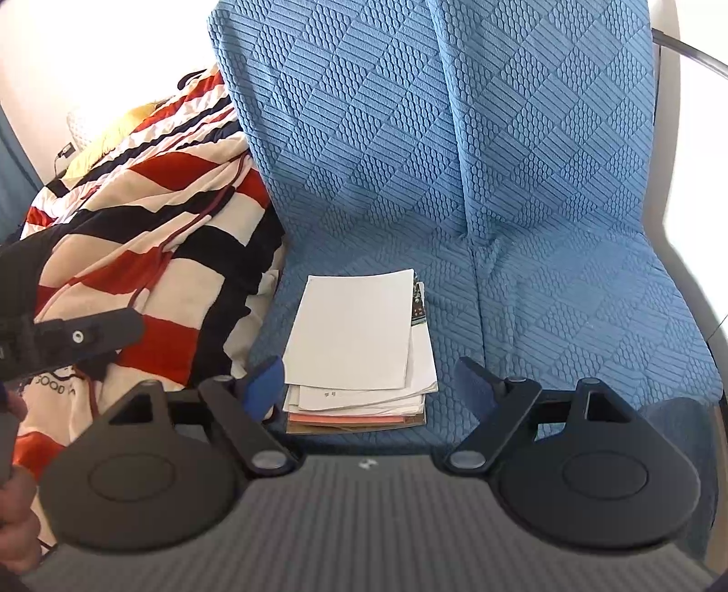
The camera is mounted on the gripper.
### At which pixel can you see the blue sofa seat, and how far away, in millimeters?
(569, 310), 437 millimeters

